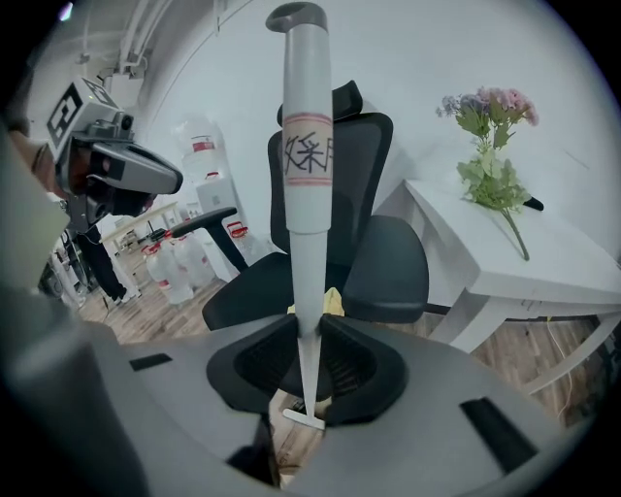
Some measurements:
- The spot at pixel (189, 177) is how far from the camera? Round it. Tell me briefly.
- Close to 75 centimeters.
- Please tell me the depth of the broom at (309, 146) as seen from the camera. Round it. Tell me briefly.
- Around 7 centimeters.
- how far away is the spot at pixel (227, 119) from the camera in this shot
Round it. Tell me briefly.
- Looks like 71 centimeters.
